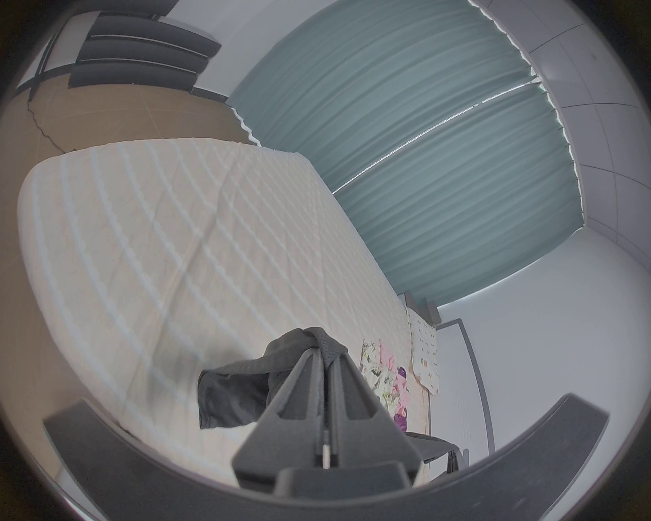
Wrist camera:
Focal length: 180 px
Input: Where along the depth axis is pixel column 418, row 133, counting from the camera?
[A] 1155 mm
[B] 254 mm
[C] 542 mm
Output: A
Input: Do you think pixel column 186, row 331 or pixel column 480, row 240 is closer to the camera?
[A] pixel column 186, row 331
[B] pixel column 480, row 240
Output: A
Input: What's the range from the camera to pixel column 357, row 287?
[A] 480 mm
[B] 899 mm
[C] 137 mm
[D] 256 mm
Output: B
